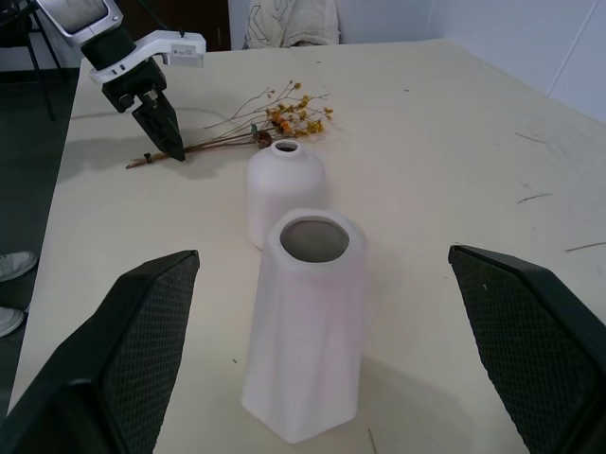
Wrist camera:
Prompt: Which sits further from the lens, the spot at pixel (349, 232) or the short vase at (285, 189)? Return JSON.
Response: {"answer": "short vase at (285, 189)"}

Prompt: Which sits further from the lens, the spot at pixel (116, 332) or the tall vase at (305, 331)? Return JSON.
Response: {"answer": "tall vase at (305, 331)"}

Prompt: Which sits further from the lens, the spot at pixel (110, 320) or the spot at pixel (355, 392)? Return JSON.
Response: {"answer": "spot at pixel (355, 392)"}

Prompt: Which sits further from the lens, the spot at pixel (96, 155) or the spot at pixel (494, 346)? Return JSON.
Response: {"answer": "spot at pixel (96, 155)"}

